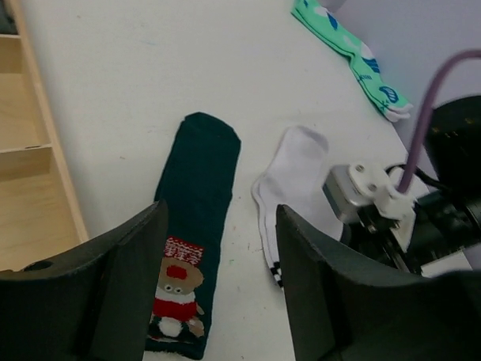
Identify the one nearer the gripper fingertips: the white sock @ (289, 180) or the dark green sock @ (198, 175).
1: the dark green sock 2: the white sock
1: the dark green sock
